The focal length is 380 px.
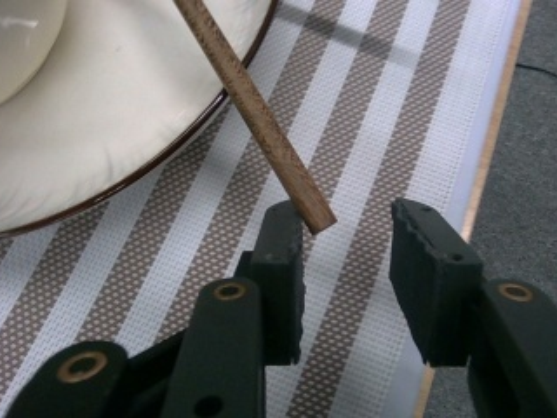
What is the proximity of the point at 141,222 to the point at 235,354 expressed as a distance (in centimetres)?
8.3

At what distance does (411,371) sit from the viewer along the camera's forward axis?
0.363 ft

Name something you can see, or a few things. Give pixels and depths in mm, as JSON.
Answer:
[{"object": "cream saucer", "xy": [110, 129], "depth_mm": 128}, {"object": "wooden chopstick", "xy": [251, 108], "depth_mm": 90}]

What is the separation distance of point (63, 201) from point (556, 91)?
1018 millimetres

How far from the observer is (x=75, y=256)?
0.127m

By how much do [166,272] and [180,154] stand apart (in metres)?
0.040

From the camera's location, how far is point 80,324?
12.2 cm

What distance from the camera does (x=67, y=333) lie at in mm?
122

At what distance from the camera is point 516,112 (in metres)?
0.800

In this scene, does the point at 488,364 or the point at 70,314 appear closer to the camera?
the point at 488,364

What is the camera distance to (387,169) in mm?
127

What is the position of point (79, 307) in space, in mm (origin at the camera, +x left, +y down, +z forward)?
(61, 31, 123)

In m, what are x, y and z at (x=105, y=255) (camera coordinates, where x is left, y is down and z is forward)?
(0.055, 0.015, 0.127)

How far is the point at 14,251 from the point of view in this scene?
129 millimetres

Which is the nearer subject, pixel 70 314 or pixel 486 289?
pixel 486 289

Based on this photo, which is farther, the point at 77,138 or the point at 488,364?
the point at 77,138

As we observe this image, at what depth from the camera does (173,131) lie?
120 millimetres

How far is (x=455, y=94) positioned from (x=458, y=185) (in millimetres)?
35
